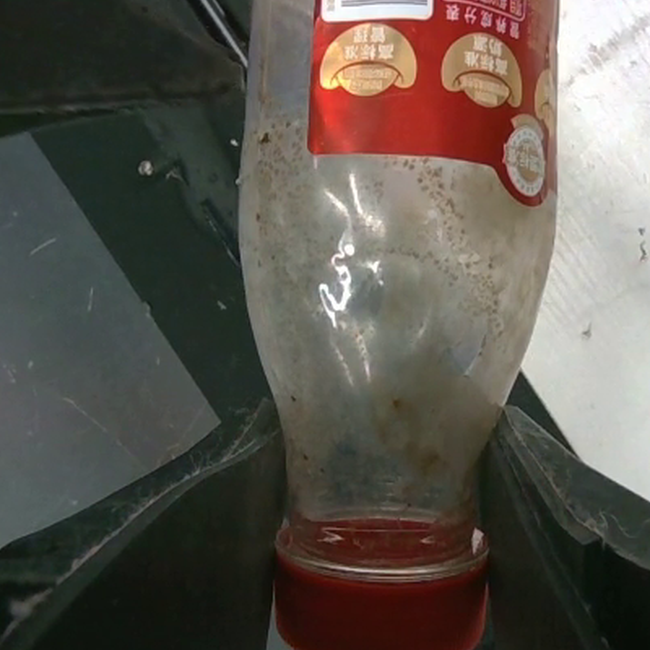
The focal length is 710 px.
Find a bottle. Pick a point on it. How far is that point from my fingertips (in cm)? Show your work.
Where the fingertips would meet: at (382, 412), depth ~ 14.9 cm
Bottle: at (398, 130), depth ~ 10.8 cm
Ahead = object depth - fingertip depth = 10.8 - 14.9 = -4.1 cm
Right of the fingertips ~ 0.3 cm
Down from the fingertips ~ -4.8 cm
Straight-line distance = sqrt(ahead**2 + right**2 + down**2) = sqrt((-4.1)**2 + 0.3**2 + (-4.8)**2) = 6.3 cm
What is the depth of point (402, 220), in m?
0.110
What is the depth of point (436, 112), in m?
0.109
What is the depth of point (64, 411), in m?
0.465
